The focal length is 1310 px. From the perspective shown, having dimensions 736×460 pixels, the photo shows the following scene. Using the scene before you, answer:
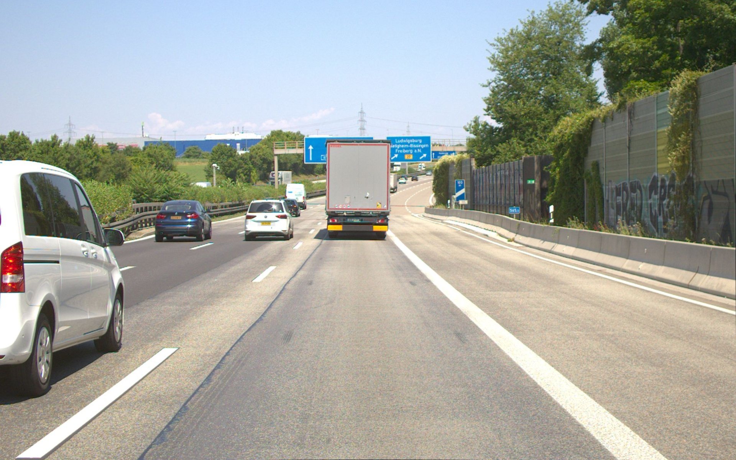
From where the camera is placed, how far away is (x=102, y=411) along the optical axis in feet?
31.0

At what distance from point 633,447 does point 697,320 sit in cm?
961

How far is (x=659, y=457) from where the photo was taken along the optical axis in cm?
794

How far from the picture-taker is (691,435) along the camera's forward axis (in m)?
8.73

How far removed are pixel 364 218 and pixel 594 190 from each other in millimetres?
8868

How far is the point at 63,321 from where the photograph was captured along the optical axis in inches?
419

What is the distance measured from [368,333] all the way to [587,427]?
652 cm

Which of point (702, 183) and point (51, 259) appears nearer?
point (51, 259)

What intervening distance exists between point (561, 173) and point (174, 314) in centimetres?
4121

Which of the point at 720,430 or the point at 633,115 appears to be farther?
the point at 633,115

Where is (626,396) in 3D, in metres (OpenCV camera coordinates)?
(2.09, 1.35, 10.47)

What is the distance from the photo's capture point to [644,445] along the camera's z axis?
27.3ft

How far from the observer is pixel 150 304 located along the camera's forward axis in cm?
1919

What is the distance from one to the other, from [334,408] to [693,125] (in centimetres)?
2543

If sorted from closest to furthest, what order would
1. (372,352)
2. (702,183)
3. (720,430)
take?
(720,430), (372,352), (702,183)

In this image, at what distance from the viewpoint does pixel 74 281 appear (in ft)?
36.1

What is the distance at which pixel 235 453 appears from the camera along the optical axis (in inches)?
315

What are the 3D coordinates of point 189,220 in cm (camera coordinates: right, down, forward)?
(-663, -18, 4931)

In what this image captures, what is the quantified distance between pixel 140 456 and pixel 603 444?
2894 millimetres

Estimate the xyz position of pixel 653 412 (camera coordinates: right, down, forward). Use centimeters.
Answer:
(211, 136, 962)

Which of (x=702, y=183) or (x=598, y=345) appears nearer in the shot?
(x=598, y=345)

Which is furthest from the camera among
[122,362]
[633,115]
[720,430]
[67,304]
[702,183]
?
[633,115]

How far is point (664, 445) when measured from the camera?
8330mm
